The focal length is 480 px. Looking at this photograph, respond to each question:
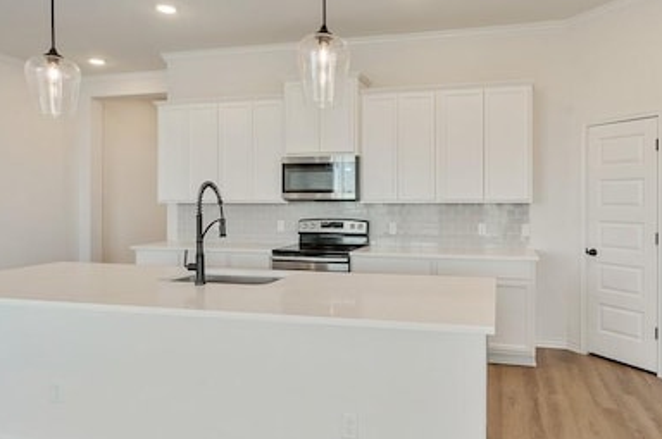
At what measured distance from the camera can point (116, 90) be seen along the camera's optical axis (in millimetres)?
6324

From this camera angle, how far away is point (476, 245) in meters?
4.26

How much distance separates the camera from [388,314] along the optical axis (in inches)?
73.4

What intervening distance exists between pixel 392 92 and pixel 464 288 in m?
2.45

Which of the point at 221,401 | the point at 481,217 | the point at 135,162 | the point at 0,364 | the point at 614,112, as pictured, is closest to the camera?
the point at 221,401

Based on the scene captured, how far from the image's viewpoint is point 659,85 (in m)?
3.26

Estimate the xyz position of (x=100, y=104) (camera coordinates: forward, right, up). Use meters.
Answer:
(6.56, -2.91, 1.51)

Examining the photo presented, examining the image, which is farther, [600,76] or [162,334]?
[600,76]

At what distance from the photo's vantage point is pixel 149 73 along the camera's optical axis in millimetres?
6130

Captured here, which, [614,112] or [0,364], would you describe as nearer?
[0,364]

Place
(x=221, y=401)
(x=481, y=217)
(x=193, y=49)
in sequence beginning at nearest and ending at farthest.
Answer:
(x=221, y=401)
(x=481, y=217)
(x=193, y=49)

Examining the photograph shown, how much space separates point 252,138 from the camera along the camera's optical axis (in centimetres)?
482

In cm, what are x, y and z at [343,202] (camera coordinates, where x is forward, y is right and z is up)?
(476, 15, 18)

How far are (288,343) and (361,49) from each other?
3.38 metres

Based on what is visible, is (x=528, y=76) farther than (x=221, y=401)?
Yes

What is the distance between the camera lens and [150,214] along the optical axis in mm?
7391

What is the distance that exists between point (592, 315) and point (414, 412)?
2.63 m

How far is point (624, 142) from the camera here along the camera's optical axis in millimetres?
3530

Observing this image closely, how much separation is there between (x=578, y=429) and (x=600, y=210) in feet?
6.22

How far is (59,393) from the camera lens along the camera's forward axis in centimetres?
271

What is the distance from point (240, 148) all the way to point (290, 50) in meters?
1.15

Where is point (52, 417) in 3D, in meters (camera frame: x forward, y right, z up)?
(2.73, -1.41, -1.02)

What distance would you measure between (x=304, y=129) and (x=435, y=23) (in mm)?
1541
